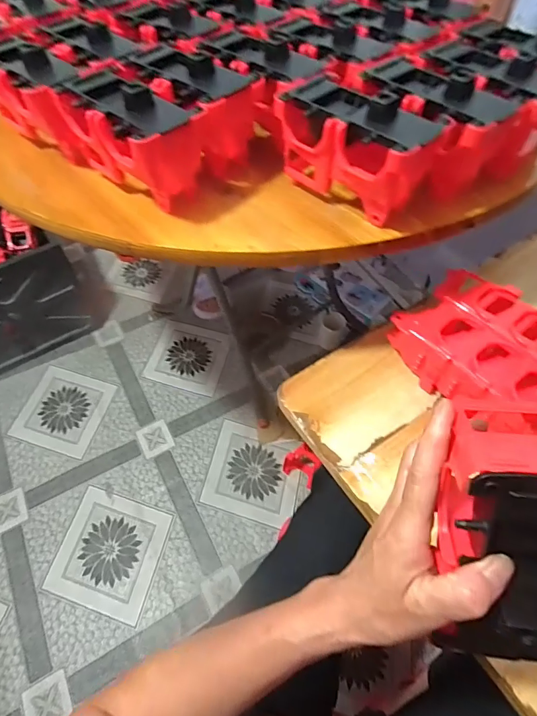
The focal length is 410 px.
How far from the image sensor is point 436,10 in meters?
0.51

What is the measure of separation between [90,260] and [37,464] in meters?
0.73

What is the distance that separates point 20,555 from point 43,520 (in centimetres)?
8.0

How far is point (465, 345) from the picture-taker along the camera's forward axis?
18.15 inches

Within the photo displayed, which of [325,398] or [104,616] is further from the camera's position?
[104,616]

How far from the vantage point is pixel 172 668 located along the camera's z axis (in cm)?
29.1

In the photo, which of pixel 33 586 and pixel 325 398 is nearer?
pixel 325 398

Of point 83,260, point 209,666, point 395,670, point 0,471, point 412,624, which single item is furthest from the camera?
point 83,260

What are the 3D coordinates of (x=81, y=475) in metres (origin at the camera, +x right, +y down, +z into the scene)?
(-0.464, 0.291, 1.008)

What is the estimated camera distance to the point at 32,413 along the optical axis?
1.10 metres

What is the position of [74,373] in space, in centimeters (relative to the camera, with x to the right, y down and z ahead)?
(-55.9, 4.5, 117.0)

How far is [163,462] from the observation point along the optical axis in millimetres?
1016

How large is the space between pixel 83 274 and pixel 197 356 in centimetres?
53.5

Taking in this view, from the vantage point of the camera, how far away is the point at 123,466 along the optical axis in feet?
3.33

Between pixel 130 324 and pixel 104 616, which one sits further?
pixel 130 324

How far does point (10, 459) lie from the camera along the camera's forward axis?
1023mm

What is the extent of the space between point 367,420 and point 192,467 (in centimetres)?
63.6

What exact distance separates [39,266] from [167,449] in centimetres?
55.5

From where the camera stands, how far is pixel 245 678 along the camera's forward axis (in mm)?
271

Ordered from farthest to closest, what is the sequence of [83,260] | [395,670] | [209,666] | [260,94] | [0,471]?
1. [83,260]
2. [0,471]
3. [395,670]
4. [260,94]
5. [209,666]

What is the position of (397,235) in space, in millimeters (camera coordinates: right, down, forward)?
(128, -122, 405)

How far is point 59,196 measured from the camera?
0.46 m

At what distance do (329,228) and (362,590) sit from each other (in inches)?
12.63
